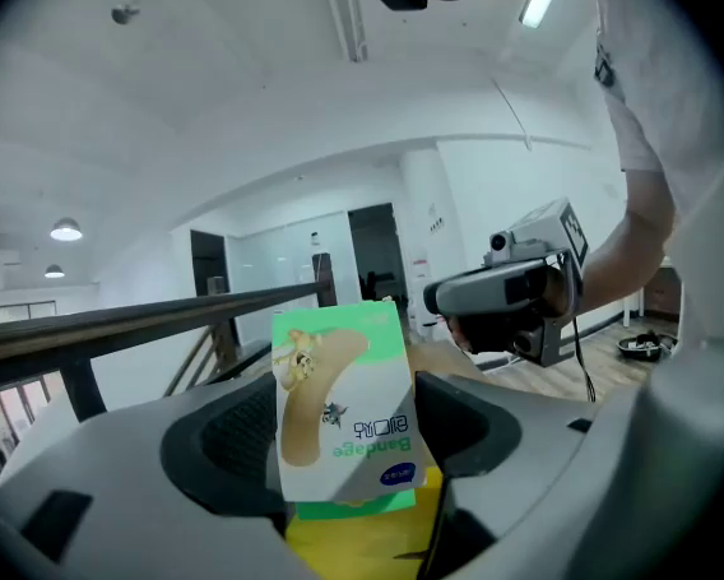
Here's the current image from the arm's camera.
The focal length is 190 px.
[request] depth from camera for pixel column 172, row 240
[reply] It's about 2.29 m away.
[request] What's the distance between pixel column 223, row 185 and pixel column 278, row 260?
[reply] The distance is about 2.28 m.
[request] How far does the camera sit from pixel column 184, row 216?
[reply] The camera is 1.96 m from pixel column 184, row 216.
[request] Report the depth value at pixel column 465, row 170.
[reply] Looks like 1.75 m.
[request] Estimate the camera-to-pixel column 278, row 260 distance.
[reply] Maybe 4.04 m.
